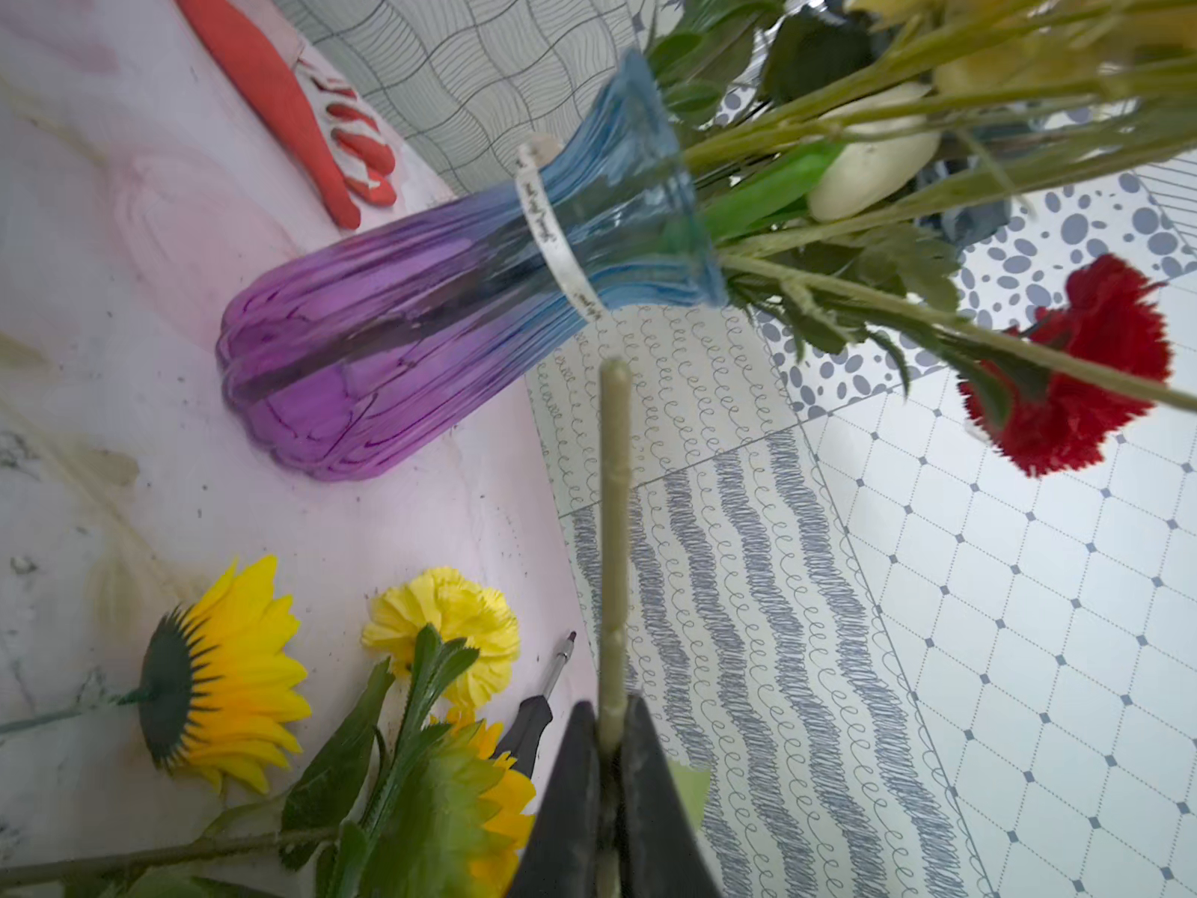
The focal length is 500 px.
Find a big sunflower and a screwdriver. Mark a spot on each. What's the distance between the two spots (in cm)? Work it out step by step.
Big sunflower: pixel (221, 678), depth ≈ 15.2 cm
Screwdriver: pixel (521, 740), depth ≈ 31.3 cm
Offset in the image plane ≈ 12.6 cm
Depth offset = 31.3 - 15.2 = 16.1 cm
Straight-line distance = sqrt(offset in the image plane^2 + depth offset^2) = sqrt(12.6^2 + 16.1^2) = 20.4 cm
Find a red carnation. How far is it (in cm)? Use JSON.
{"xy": [1109, 328], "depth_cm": 16.7}
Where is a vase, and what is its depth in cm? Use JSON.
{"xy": [376, 338], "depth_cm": 21.2}
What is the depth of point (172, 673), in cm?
15.3
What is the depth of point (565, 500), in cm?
57.0
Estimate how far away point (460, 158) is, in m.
0.60
